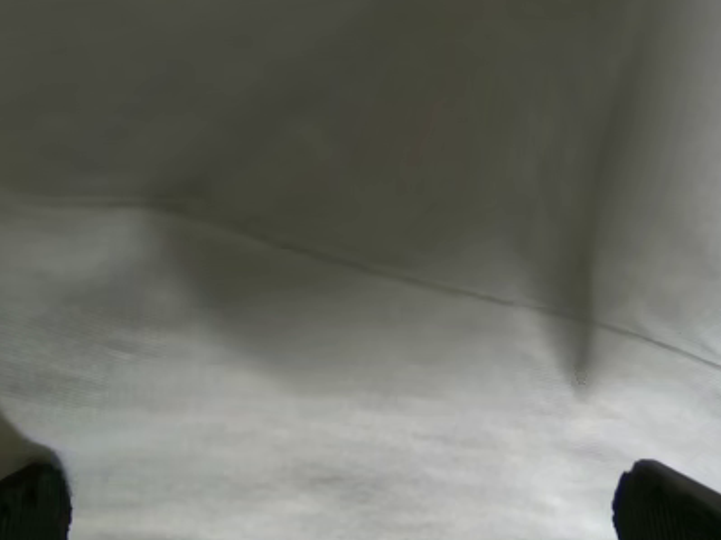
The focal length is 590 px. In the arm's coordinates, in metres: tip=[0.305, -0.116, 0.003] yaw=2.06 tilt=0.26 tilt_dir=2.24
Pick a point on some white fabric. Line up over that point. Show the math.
White fabric: at (358, 242)
Going straight down, the gripper lands at: (320, 444)
Offset right in the image ≈ 0.007 m
Offset up in the image ≈ 0.038 m
Image right, in the arm's axes = (cos(yaw), sin(yaw)) = (cos(2.06), sin(2.06)) = (-0.470, 0.883)
Image up, in the arm's axes = (-sin(yaw), cos(yaw)) = (-0.883, -0.470)
Move = offset right × image right + offset up × image up = 0.007 × (-0.470, 0.883) + 0.038 × (-0.883, -0.470) = (-0.037, -0.012) m
Target = tip + move = (0.305, -0.116) + (-0.037, -0.012) = (0.268, -0.128) m
Distance to move = √((-0.037)² + (-0.012)²) = 0.039 m
Lined up already (within 0.02 m)? 0.039 ≥ 0.02, so no
